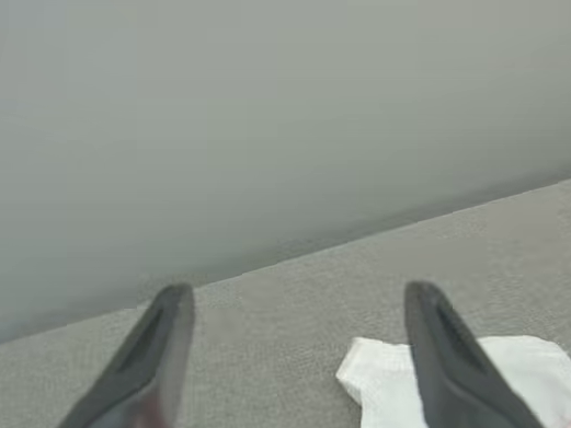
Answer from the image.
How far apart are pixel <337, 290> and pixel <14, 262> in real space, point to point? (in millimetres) About 391 mm apart.
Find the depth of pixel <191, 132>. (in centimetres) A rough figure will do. 53 cm, roughly.
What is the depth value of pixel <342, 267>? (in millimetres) Looks like 394 mm.
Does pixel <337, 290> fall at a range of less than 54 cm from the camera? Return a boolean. true
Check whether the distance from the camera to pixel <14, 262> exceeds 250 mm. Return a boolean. true
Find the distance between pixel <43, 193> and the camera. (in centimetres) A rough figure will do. Around 53 cm.
